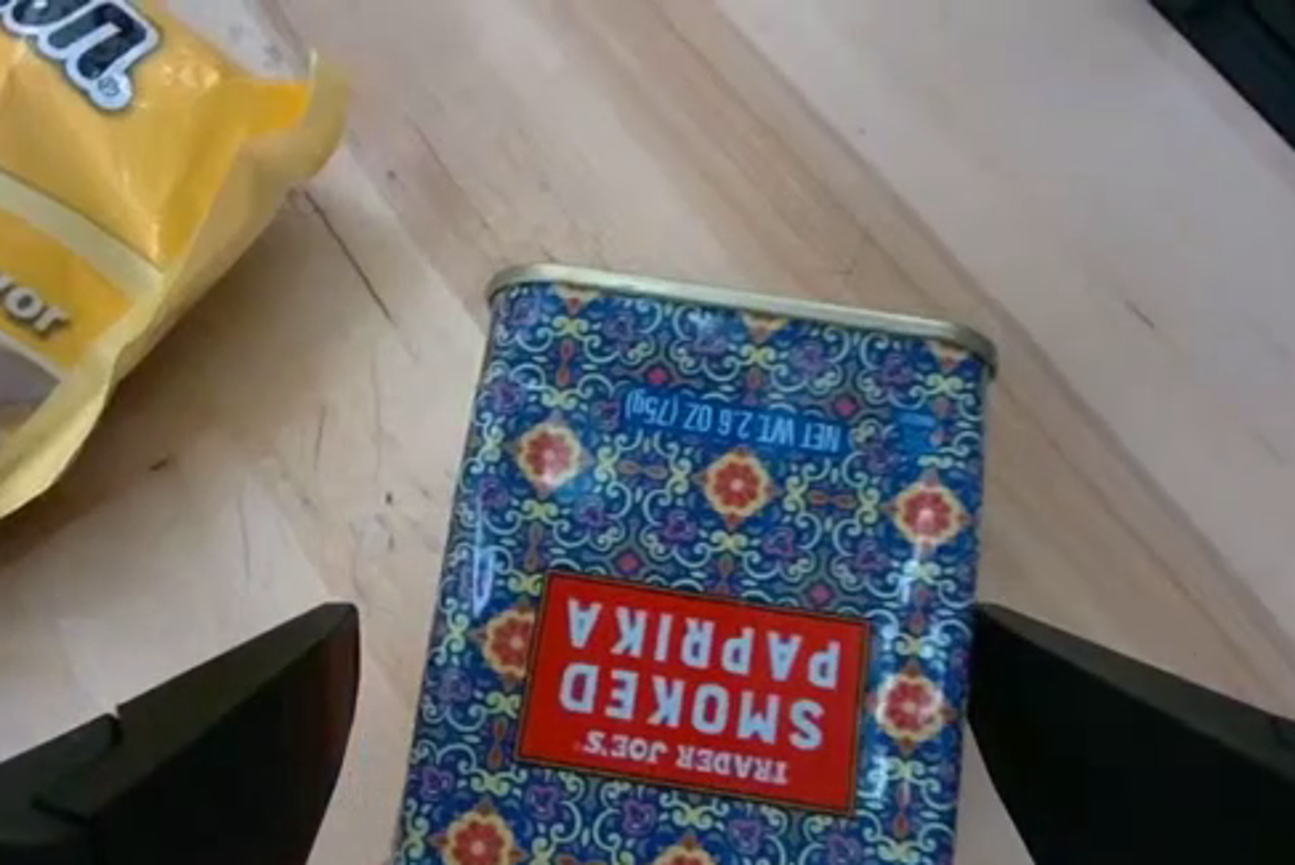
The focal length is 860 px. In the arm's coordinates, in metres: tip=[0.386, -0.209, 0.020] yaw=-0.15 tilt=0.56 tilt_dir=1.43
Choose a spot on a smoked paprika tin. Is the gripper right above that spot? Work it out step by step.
Smoked paprika tin: at (713, 613)
Spot straight below the gripper: (666, 637)
Offset right in the picture ≈ 0.004 m
Offset up in the picture ≈ 0.002 m
Picture right, in the arm's axes = (cos(yaw), sin(yaw)) = (cos(-0.15), sin(-0.15)) = (0.989, -0.149)
Picture up, in the arm's axes = (-sin(yaw), cos(yaw)) = (0.149, 0.989)
Move = offset right * picture right + offset up * picture up = 0.004 * (0.989, -0.149) + 0.002 * (0.149, 0.989) = (0.004, 0.001) m
Target = tip + move = (0.386, -0.209) + (0.004, 0.001) = (0.390, -0.208) m
Distance to move = sqrt(0.004^2 + 0.001^2) = 0.004 m
Lined up (within 0.02 m)? 0.004 < 0.02, so yes
